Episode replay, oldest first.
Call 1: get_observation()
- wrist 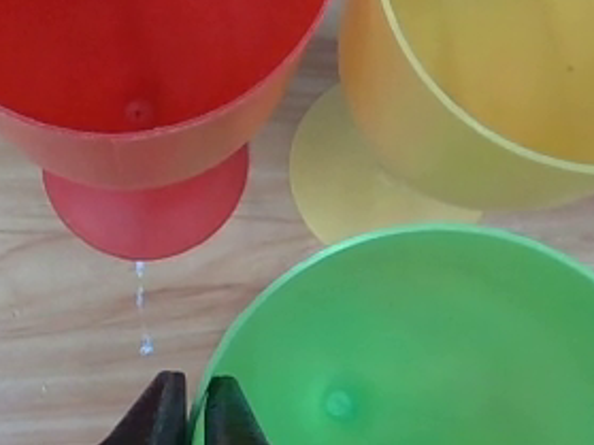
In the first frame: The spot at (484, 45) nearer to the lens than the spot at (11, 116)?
No.

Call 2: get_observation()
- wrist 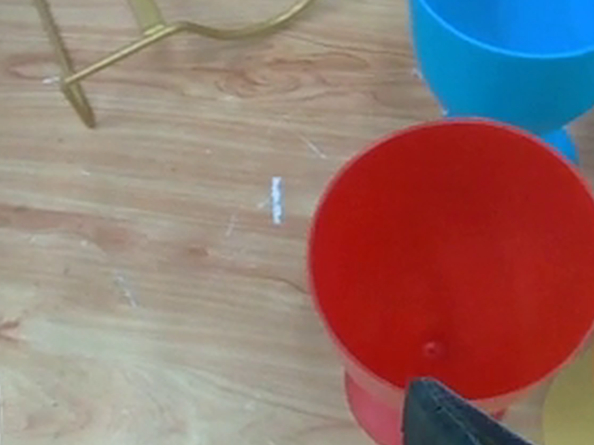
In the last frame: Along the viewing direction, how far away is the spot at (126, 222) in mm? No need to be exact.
435

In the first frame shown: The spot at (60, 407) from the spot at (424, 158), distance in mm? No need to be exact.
175

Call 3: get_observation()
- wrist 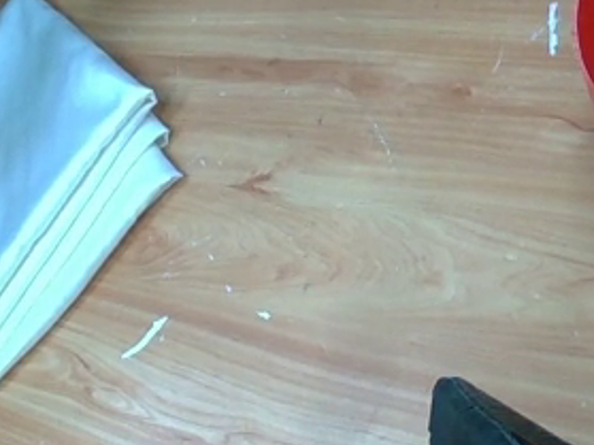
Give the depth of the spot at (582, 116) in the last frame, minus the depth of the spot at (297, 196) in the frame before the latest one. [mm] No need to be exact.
-56

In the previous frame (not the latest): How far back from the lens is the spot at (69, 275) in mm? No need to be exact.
427

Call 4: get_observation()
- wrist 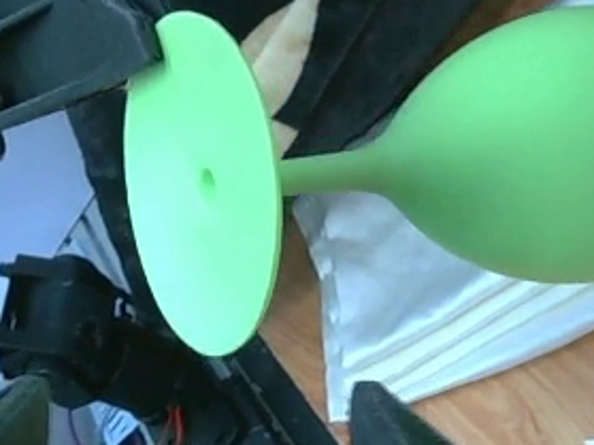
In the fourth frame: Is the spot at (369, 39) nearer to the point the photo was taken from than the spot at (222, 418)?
Yes.

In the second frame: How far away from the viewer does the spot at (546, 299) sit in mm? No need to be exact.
277

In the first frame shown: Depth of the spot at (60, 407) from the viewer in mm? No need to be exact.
282

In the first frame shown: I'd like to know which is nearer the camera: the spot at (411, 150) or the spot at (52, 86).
spot at (411, 150)

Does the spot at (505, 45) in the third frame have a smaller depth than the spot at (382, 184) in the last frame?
No.

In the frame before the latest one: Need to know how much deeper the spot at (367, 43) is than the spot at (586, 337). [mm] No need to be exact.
89

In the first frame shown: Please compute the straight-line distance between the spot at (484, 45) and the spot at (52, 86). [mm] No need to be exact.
120

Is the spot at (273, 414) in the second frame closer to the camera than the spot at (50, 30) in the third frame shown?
Yes.

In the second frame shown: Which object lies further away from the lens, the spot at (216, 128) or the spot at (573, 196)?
spot at (216, 128)

